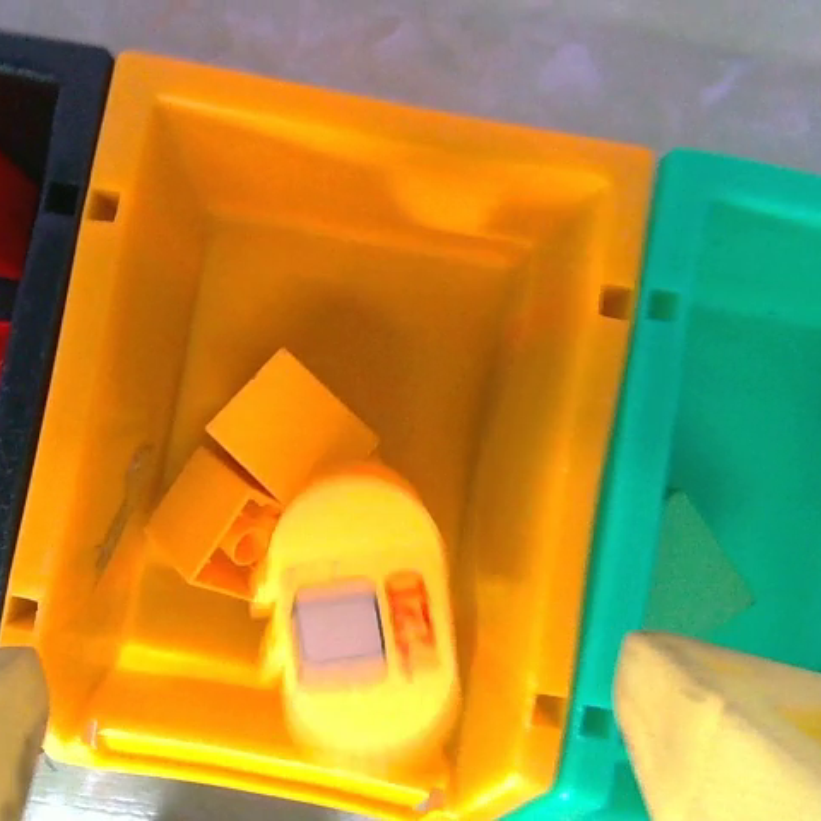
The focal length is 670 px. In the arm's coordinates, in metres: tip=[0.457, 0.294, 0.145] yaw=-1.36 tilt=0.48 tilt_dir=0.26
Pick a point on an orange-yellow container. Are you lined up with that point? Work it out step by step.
Orange-yellow container: at (281, 190)
Where the gripper would land: (336, 578)
Error right in the image: about -0.012 m
Error up in the image: about 0.101 m
Image right, in the arm's axes = (cos(yaw), sin(yaw)) = (cos(-1.36), sin(-1.36)) = (0.209, -0.978)
Image up, in the arm's axes = (-sin(yaw), cos(yaw)) = (0.978, 0.209)
Move = error right * image right + error up * image up = -0.012 * (0.209, -0.978) + 0.101 * (0.978, 0.209) = (0.096, 0.033) m
New position = tip + move = (0.457, 0.294) + (0.096, 0.033) = (0.553, 0.327) m
Distance to move = sqrt(0.096^2 + 0.033^2) = 0.102 m
Lined up (within 0.02 m)? 0.102 >= 0.02, so no
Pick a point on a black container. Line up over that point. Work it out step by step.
Black container: at (59, 70)
Where the gripper would land: (336, 578)
Error right in the image: about -0.057 m
Error up in the image: about 0.115 m
Image right, in the arm's axes = (cos(yaw), sin(yaw)) = (cos(-1.36), sin(-1.36)) = (0.209, -0.978)
Image up, in the arm's axes = (-sin(yaw), cos(yaw)) = (0.978, 0.209)
Move = error right * image right + error up * image up = -0.057 * (0.209, -0.978) + 0.115 * (0.978, 0.209) = (0.101, 0.080) m
New position = tip + move = (0.457, 0.294) + (0.101, 0.080) = (0.558, 0.374) m
Distance to move = sqrt(0.101^2 + 0.080^2) = 0.129 m
Already lined up (within 0.02 m)? 0.129 >= 0.02, so no
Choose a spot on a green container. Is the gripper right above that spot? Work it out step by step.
Green container: at (758, 342)
Where the gripper would land: (336, 578)
Error right in the image: about 0.140 m
Error up in the image: about 0.060 m
Image right, in the arm's axes = (cos(yaw), sin(yaw)) = (cos(-1.36), sin(-1.36)) = (0.209, -0.978)
Image up, in the arm's axes = (-sin(yaw), cos(yaw)) = (0.978, 0.209)
Move = error right * image right + error up * image up = 0.140 * (0.209, -0.978) + 0.060 * (0.978, 0.209) = (0.088, -0.124) m
New position = tip + move = (0.457, 0.294) + (0.088, -0.124) = (0.545, 0.170) m
Distance to move = sqrt(0.088^2 + (-0.124)^2) = 0.152 m
Lined up (within 0.02 m)? 0.152 >= 0.02, so no
